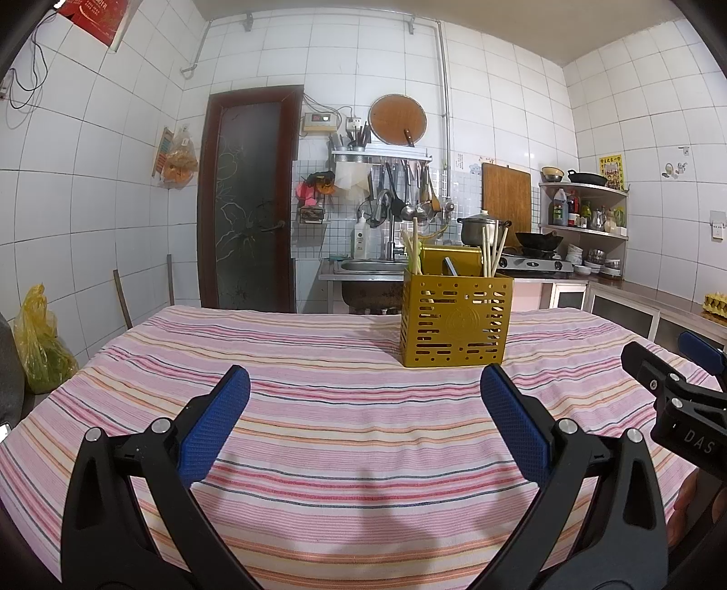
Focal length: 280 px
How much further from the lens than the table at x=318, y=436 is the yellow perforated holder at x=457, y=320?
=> 13 cm
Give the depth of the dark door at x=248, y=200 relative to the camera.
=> 156 cm
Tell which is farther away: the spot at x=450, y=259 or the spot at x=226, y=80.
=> the spot at x=226, y=80
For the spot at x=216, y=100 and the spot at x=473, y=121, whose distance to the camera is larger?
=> the spot at x=473, y=121
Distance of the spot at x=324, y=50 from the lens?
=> 137 cm
